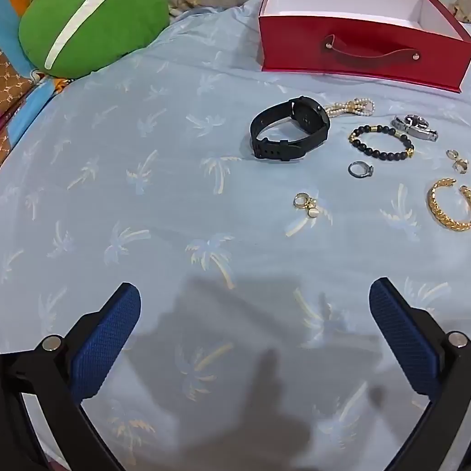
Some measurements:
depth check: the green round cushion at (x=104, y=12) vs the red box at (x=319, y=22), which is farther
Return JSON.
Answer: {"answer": "green round cushion"}
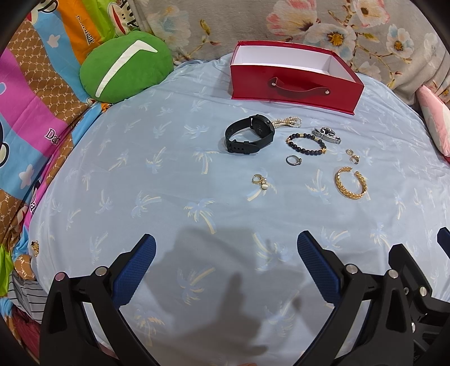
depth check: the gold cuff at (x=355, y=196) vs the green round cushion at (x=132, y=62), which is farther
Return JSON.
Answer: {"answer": "green round cushion"}
